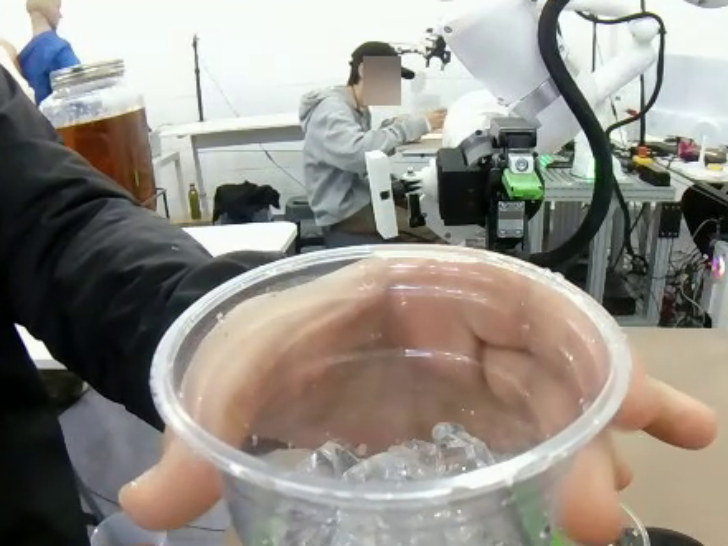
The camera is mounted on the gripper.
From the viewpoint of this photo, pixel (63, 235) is 0.35 metres away.
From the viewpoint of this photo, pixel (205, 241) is 1.15 metres away.
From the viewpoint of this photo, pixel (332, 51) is 3.30 metres away.
